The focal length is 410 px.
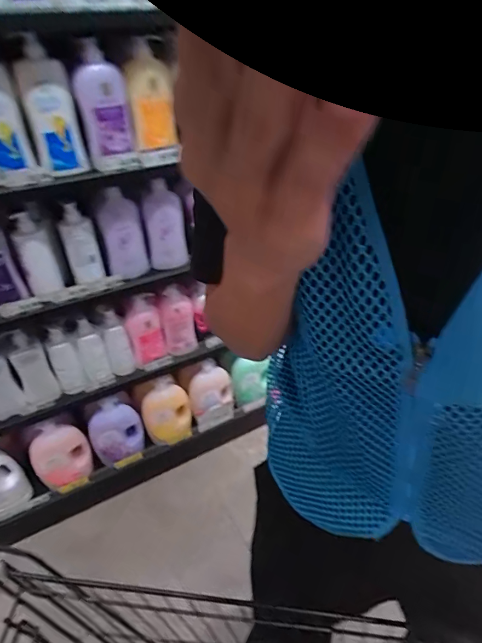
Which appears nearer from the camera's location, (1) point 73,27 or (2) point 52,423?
(1) point 73,27

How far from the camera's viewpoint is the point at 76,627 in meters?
0.623

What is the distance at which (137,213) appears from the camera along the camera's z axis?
107.5 centimetres

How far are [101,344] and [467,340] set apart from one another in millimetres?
1123

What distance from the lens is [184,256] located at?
117.0 cm

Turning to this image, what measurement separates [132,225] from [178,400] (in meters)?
0.665

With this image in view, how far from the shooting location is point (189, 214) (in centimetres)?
113.5

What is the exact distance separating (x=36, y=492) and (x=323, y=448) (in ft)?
4.152

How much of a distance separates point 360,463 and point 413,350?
18.2 centimetres

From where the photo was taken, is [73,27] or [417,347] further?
[73,27]

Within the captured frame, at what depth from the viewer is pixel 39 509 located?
1.356m

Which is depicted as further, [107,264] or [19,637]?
[107,264]

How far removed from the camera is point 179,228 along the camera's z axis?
1.126 m

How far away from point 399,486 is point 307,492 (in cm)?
12.4

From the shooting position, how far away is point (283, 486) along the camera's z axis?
504 mm

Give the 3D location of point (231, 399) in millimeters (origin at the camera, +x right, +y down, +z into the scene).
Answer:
(-36, 296, 1545)

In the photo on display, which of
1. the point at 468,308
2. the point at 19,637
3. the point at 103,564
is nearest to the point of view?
the point at 468,308

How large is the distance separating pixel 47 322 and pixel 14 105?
20.59 inches

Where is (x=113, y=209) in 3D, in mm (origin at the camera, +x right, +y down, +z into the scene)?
(-320, -281, 1025)

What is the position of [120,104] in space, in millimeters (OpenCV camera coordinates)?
(-259, -465, 874)

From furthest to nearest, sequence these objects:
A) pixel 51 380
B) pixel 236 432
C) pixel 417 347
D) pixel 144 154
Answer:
1. pixel 236 432
2. pixel 51 380
3. pixel 144 154
4. pixel 417 347

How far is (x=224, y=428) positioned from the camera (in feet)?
5.219

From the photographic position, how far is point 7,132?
0.823 meters
